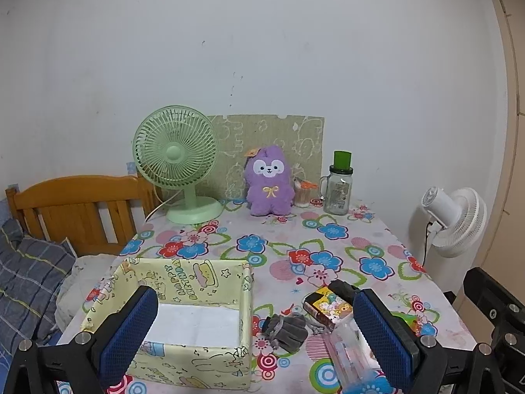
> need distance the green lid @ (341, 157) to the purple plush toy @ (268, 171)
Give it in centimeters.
21.7 centimeters or so.
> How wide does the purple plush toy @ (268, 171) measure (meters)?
0.125 meters wide.
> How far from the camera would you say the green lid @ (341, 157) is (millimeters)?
Looks like 630 millimeters.
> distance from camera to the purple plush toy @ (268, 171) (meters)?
Approximately 0.686 meters.
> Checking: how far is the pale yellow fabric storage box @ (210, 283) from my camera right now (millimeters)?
The depth is 342 millimeters.
